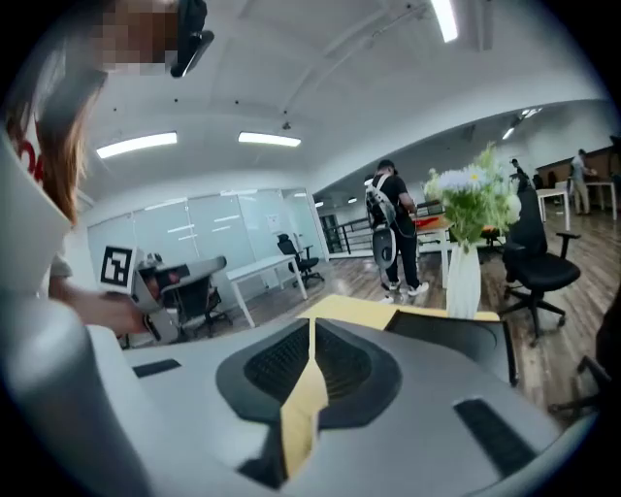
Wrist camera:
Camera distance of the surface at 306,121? 2.77 m
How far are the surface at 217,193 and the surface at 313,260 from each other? 2.38 m
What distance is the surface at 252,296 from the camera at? 2.76 m
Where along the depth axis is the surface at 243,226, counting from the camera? 2.85 m
